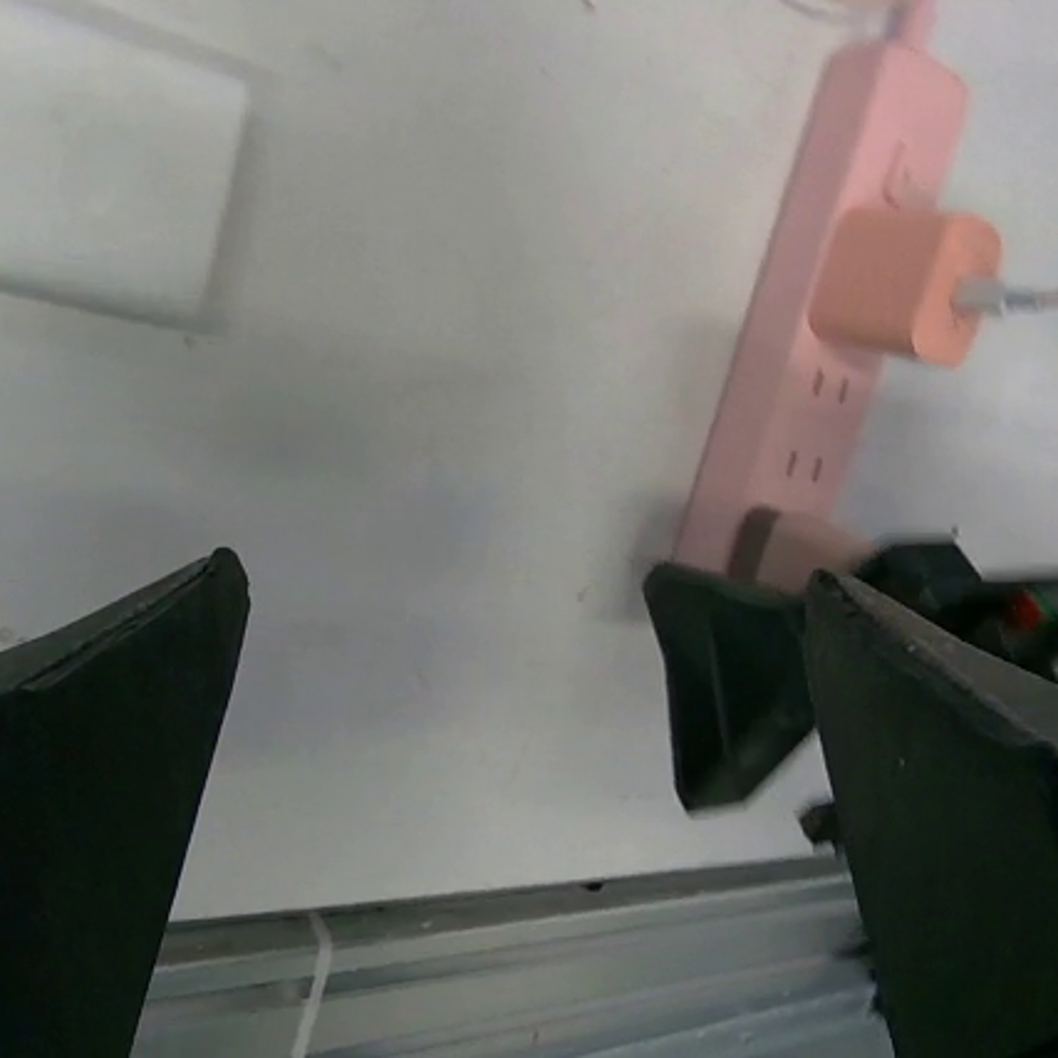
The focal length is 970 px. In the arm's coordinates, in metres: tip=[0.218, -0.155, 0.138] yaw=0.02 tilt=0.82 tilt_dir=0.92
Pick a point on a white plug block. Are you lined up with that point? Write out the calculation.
White plug block: pixel (73, 179)
Going straight down, the gripper lands at: (266, 423)
Error right in the image ~ -0.045 m
Error up in the image ~ 0.060 m
Image right, in the arm's axes = (cos(yaw), sin(yaw)) = (cos(0.02), sin(0.02)) = (1.000, 0.020)
Image up, in the arm's axes = (-sin(yaw), cos(yaw)) = (-0.020, 1.000)
Move = error right * image right + error up * image up = -0.045 * (1.000, 0.020) + 0.060 * (-0.020, 1.000) = (-0.046, 0.059) m
Target = tip + move = (0.218, -0.155) + (-0.046, 0.059) = (0.172, -0.096) m
Length of the move = sqrt((-0.046)**2 + 0.059**2) = 0.075 m
Lined up (within 0.02 m)? 0.075 >= 0.02, so no
